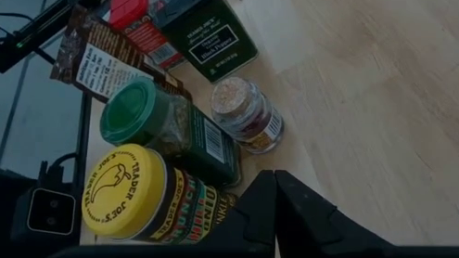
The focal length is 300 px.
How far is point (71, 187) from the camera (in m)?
0.338
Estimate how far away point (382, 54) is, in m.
0.246
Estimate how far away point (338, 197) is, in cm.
21.3
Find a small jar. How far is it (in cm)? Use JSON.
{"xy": [246, 115], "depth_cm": 21.8}
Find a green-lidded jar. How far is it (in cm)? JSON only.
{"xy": [151, 118], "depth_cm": 17.3}
